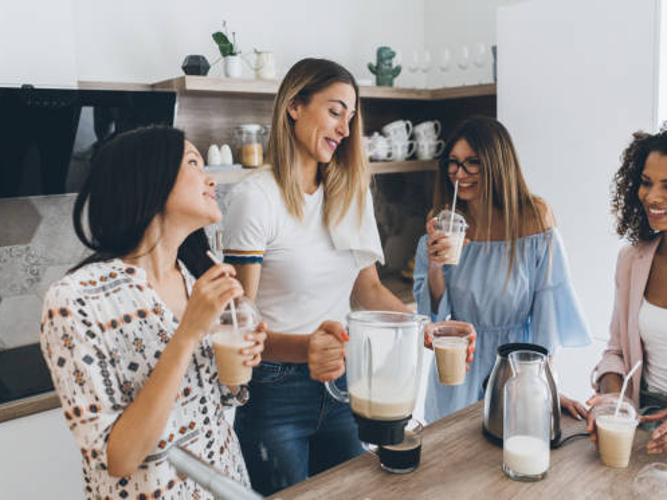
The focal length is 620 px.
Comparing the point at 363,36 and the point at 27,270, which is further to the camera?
the point at 363,36

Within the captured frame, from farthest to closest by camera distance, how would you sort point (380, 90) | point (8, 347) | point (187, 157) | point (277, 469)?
1. point (380, 90)
2. point (8, 347)
3. point (277, 469)
4. point (187, 157)

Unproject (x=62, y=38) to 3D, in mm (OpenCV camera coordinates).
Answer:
(-1013, -793, 2361)

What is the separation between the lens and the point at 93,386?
1067mm

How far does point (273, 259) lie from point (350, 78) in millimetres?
533

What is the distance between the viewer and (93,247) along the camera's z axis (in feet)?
4.15

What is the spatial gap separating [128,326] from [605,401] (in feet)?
3.12

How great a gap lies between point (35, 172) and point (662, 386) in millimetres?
2138

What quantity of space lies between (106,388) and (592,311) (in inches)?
84.7

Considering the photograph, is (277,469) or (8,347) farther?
(8,347)

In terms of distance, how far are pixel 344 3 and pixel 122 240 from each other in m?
2.69

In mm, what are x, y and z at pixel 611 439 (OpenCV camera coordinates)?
(535, 364, 1184)

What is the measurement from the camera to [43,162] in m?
2.27

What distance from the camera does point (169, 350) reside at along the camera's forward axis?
109 centimetres

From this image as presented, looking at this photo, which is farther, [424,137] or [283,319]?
[424,137]

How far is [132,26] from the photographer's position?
108 inches

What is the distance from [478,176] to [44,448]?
5.58 ft

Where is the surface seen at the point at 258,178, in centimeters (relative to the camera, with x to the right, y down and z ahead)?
(-19, -18, 162)

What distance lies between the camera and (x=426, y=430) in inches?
54.7

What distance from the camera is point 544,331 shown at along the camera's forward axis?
6.35 feet

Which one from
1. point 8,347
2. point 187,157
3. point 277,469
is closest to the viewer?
point 187,157

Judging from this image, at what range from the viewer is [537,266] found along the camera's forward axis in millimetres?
1958

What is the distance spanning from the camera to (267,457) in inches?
62.8
